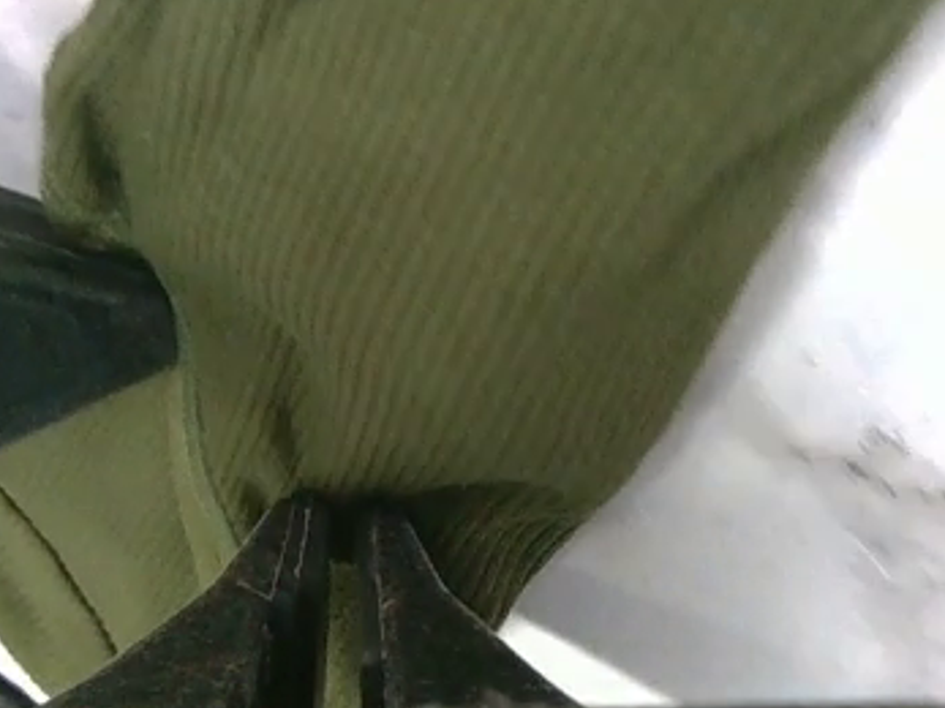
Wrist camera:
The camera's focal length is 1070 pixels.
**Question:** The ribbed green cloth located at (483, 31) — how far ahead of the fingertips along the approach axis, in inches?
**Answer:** 0.4in

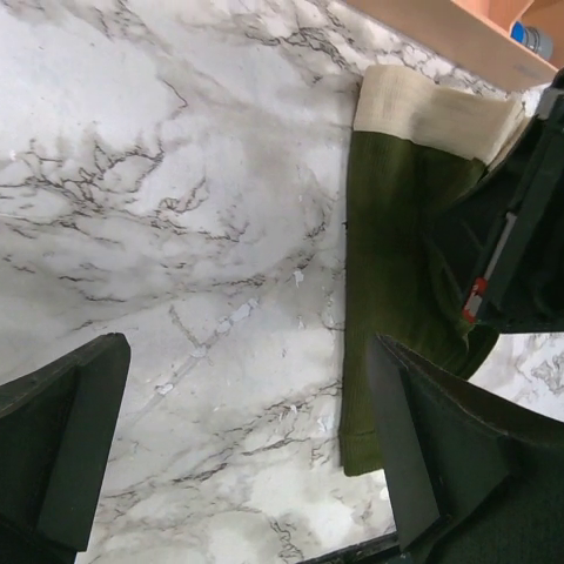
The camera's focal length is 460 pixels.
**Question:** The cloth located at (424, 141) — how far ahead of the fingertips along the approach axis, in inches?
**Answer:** 6.7in

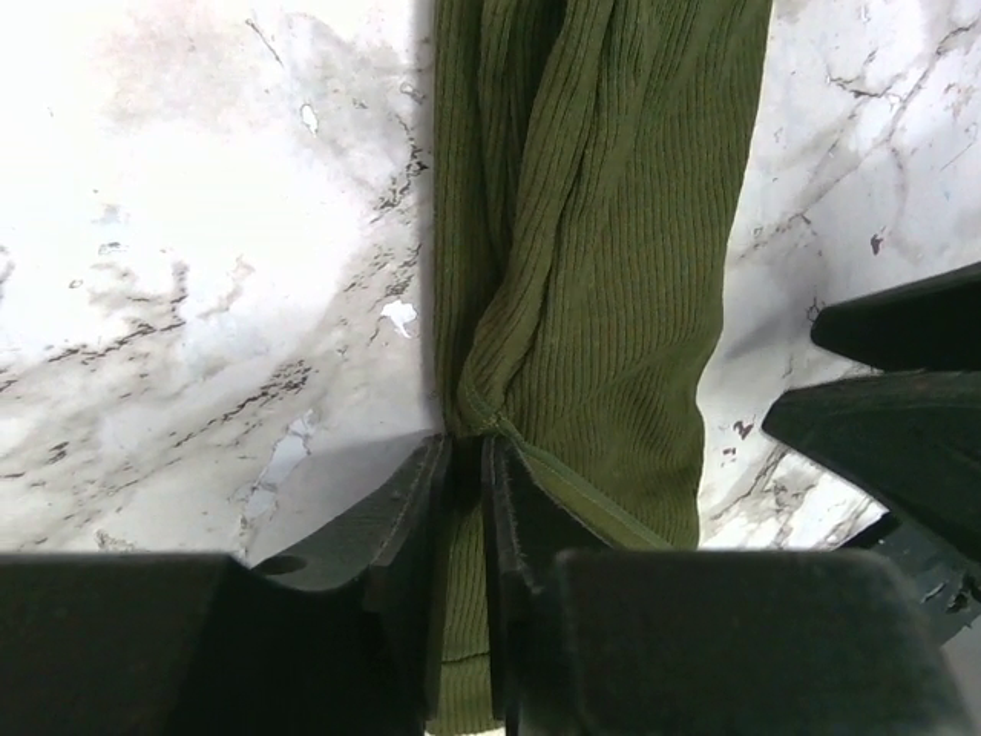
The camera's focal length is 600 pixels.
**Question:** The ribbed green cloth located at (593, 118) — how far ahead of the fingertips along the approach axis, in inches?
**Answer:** 1.8in

